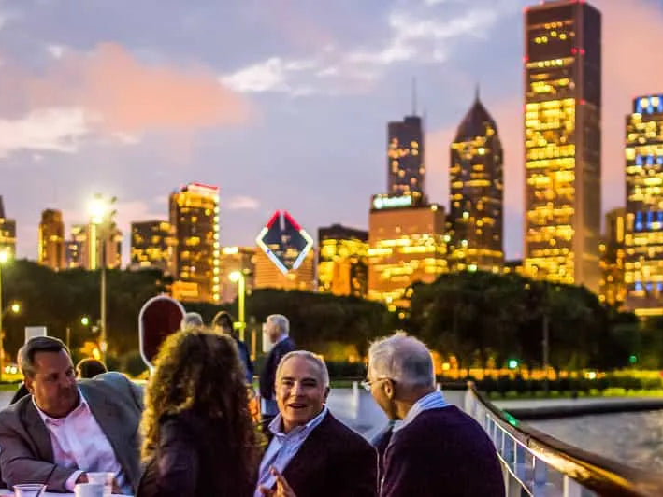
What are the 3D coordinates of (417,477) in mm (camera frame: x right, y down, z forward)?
(306, 818, 4323)

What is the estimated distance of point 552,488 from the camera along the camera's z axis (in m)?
5.75

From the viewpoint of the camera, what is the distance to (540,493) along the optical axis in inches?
243

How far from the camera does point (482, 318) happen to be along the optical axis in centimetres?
7048

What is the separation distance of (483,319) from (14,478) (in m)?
65.7

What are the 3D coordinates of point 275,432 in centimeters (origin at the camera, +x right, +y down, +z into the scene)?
(-23, 76, 505)

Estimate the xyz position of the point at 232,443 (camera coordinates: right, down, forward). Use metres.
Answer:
(-0.35, 0.69, 4.29)

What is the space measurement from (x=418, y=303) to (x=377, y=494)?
71.5 meters

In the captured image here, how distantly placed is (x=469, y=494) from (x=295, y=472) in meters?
0.78

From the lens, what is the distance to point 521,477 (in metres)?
7.45

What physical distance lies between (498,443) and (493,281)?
6730 cm

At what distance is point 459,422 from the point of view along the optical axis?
4.44 metres

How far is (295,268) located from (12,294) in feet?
183

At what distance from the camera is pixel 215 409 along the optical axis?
4.26 m

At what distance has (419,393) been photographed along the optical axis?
4.58 metres

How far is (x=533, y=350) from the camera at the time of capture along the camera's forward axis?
7328 centimetres

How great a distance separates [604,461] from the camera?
400 centimetres

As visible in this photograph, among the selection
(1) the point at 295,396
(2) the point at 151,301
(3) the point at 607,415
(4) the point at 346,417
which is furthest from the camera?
(3) the point at 607,415

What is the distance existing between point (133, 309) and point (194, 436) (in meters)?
73.1

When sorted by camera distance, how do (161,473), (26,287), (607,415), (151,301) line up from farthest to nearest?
(26,287), (607,415), (151,301), (161,473)

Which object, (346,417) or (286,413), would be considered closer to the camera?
(286,413)

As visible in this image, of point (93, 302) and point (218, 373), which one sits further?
point (93, 302)

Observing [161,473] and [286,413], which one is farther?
[286,413]
